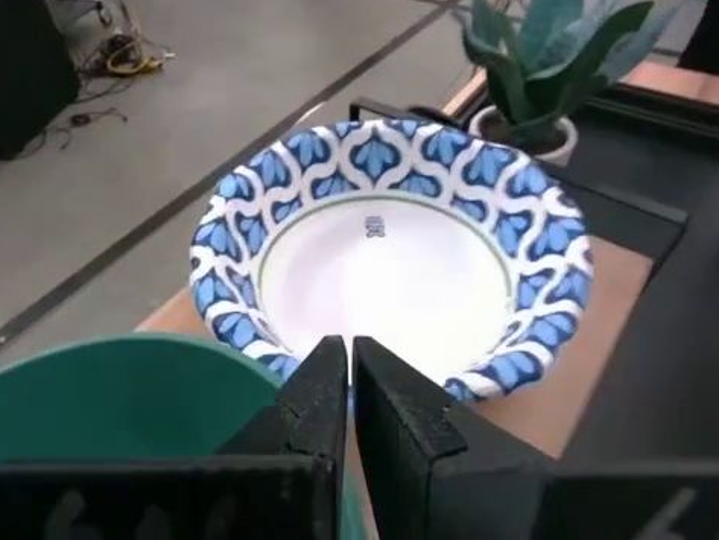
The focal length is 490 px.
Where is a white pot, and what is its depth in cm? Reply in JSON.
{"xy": [567, 146], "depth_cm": 45.3}
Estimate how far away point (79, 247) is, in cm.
176.7
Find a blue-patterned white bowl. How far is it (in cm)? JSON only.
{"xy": [392, 233], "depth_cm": 27.9}
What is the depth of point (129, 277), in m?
1.654
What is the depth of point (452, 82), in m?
2.320
